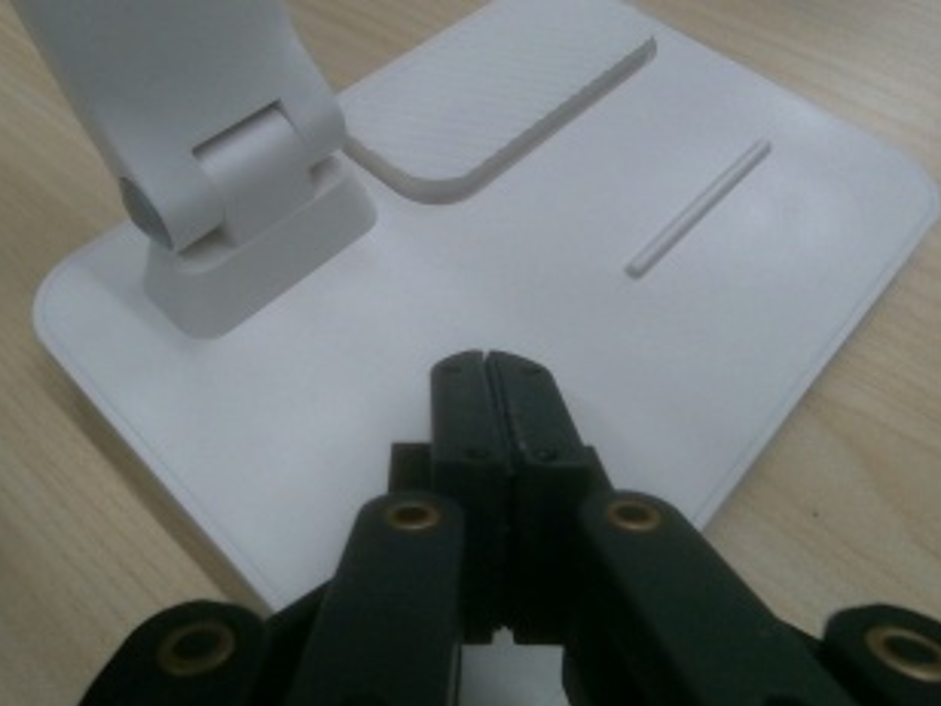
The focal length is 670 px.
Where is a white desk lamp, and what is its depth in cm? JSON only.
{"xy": [603, 212], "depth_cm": 14.4}
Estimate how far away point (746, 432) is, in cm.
11.9
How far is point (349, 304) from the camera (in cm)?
13.2
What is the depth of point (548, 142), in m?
0.154
